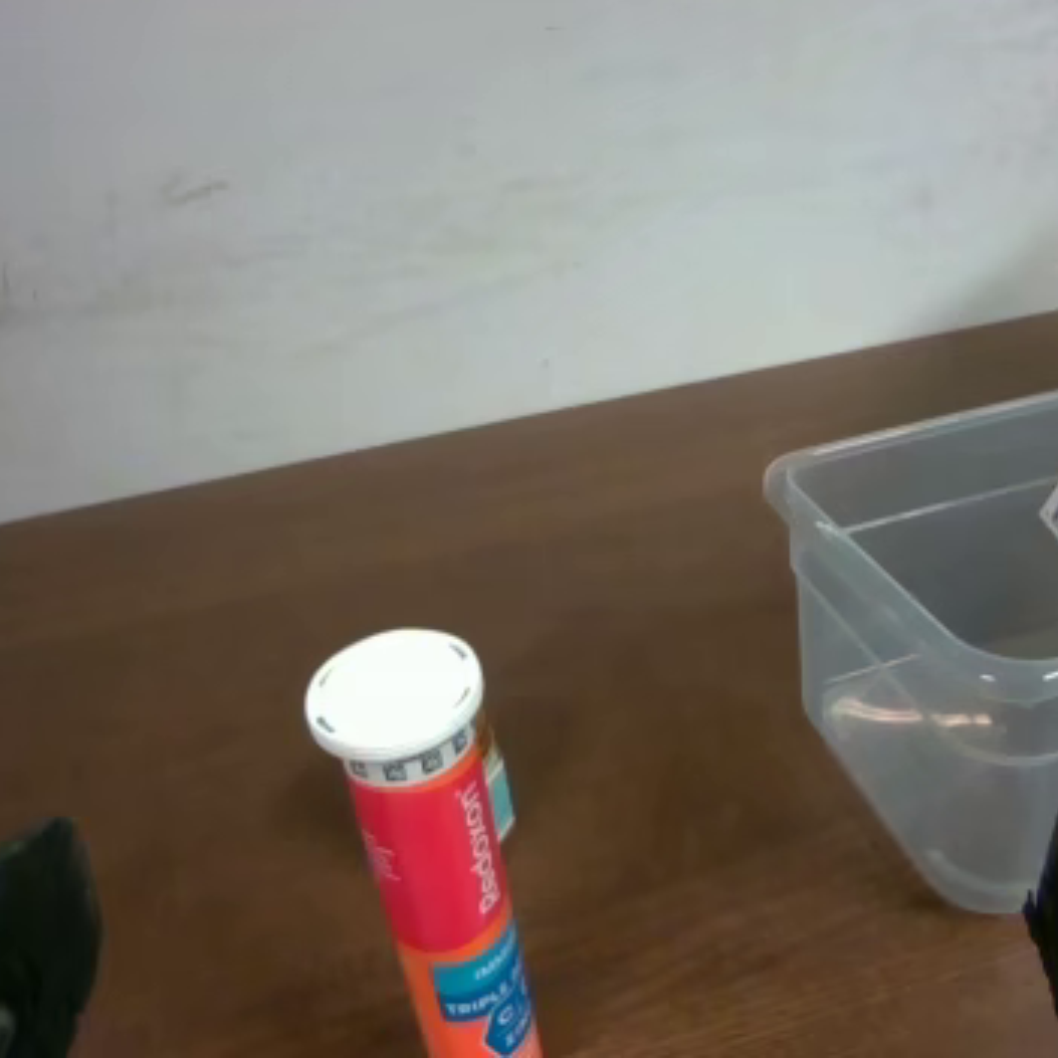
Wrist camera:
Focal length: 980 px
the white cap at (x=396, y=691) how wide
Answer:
3.2 cm
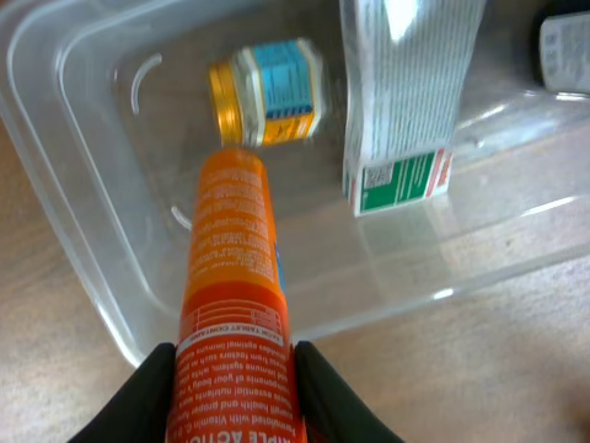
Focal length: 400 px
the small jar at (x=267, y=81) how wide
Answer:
4.7 cm
